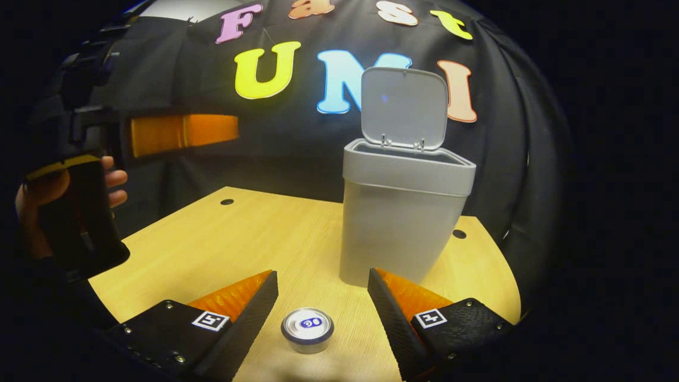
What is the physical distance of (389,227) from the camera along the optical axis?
268 millimetres

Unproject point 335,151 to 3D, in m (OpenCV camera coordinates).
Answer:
(-0.012, -0.155, 0.652)

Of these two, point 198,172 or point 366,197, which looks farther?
point 198,172

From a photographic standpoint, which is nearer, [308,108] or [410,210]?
[410,210]

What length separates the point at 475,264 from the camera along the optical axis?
0.38 m

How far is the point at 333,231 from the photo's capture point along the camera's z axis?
519 millimetres

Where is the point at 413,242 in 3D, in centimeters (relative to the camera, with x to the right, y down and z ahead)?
(11.8, 9.1, 27.2)

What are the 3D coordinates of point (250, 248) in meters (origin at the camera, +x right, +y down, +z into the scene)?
(-0.215, 0.160, 0.406)

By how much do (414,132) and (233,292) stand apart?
1.399 feet

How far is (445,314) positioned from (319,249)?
0.40 meters

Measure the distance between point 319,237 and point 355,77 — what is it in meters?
0.59

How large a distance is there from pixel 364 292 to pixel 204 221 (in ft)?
1.68

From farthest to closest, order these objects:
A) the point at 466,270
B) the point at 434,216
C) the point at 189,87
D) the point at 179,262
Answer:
1. the point at 189,87
2. the point at 466,270
3. the point at 179,262
4. the point at 434,216

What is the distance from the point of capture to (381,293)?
11.0 cm

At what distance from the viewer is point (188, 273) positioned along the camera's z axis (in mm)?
280

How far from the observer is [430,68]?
0.50 metres

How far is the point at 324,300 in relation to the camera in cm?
29.4

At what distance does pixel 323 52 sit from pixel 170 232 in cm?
86.5

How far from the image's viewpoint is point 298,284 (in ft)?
1.07

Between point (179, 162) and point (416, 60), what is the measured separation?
1.15 m

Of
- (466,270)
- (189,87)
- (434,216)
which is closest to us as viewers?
(434,216)

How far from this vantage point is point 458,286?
311mm

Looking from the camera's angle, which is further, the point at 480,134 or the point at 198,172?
the point at 198,172
